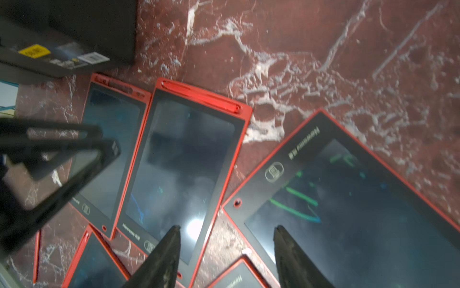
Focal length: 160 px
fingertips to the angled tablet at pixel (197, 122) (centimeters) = 13.6
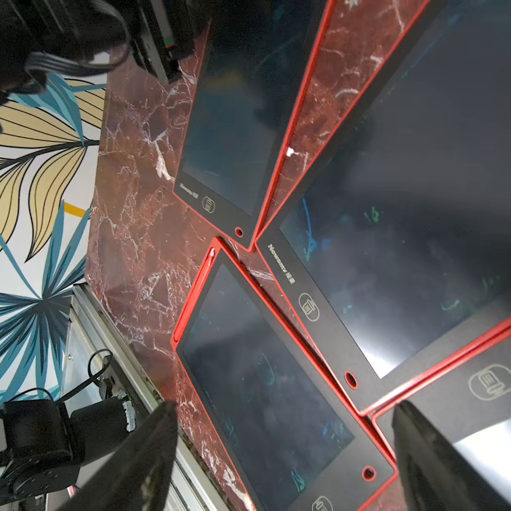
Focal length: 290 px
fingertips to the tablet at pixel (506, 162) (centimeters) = 14.4
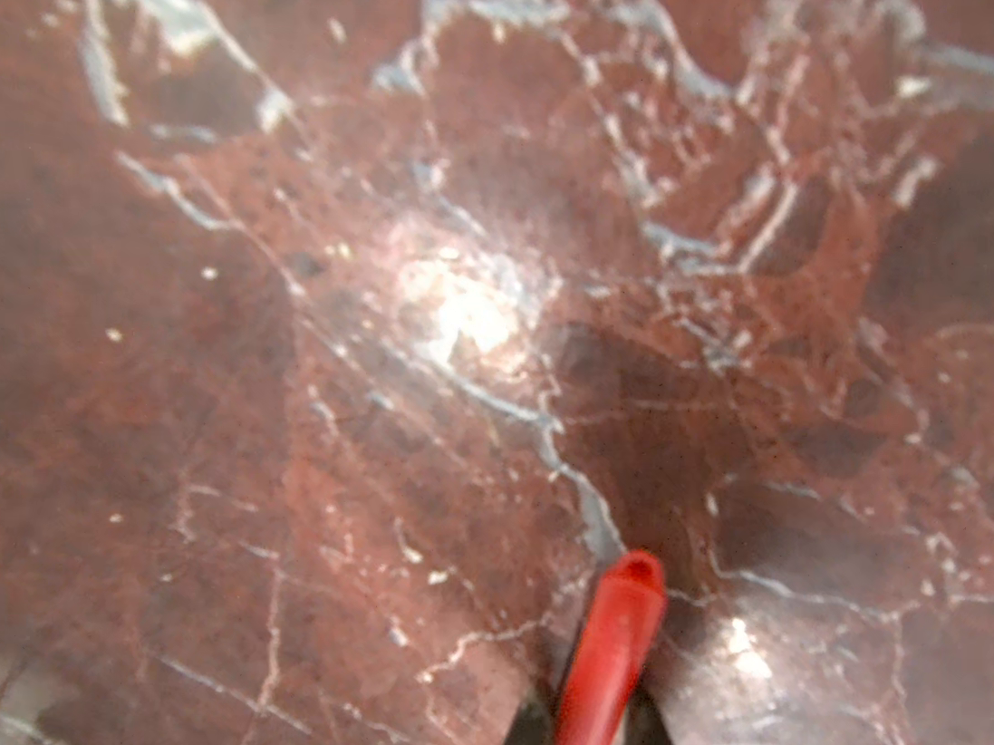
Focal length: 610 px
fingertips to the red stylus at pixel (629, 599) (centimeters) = 2.5
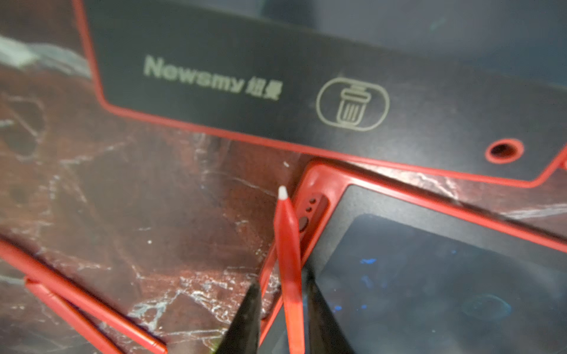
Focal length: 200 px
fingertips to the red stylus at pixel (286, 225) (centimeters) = 4.0
